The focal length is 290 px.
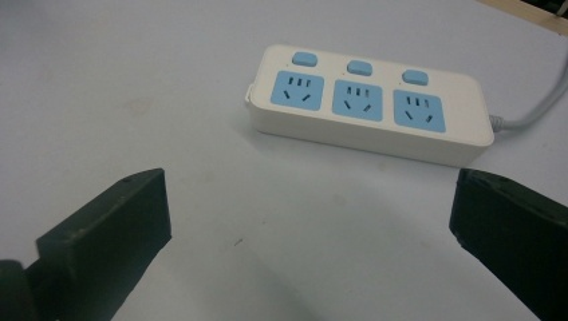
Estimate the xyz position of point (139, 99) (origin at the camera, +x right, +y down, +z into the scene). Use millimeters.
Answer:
(-115, -49, 233)

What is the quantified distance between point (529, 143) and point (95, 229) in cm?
28.9

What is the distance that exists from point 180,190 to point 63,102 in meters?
0.129

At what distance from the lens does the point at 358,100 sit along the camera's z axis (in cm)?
20.3

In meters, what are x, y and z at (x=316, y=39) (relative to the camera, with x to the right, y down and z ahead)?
(0.033, -0.119, 0.287)

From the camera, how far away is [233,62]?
26.3 centimetres

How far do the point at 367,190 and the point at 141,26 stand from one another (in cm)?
26.5

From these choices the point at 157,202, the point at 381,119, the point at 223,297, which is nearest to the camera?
the point at 157,202

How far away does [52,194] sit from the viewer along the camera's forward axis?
186 mm

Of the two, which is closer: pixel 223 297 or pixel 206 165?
pixel 223 297

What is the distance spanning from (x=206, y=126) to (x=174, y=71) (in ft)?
0.230

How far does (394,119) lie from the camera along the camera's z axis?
0.641 feet

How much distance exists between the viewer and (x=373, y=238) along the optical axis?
180mm

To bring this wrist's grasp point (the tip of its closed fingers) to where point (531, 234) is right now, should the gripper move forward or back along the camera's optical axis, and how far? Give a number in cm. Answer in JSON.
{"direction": "back", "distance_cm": 4.6}

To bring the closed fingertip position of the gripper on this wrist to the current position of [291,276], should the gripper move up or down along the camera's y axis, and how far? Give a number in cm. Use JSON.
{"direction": "down", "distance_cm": 6.0}

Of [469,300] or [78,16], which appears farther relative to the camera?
[78,16]

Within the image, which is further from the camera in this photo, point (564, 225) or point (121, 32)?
point (121, 32)

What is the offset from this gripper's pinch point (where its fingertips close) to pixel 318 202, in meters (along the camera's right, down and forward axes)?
(0.014, 0.021, 0.079)

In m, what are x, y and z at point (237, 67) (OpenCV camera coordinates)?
(-0.041, -0.083, 0.260)

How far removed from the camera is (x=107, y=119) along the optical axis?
0.723 feet

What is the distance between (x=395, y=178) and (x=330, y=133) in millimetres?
56

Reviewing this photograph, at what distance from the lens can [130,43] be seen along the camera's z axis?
10.64 inches

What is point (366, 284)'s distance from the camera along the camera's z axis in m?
0.165

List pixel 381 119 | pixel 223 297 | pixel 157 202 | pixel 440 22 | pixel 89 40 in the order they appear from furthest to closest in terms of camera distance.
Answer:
pixel 440 22 > pixel 89 40 > pixel 381 119 > pixel 223 297 > pixel 157 202

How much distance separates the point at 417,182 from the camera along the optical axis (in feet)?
0.668

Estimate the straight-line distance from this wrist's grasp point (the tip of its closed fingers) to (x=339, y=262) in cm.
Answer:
8.3

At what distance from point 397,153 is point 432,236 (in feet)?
0.198
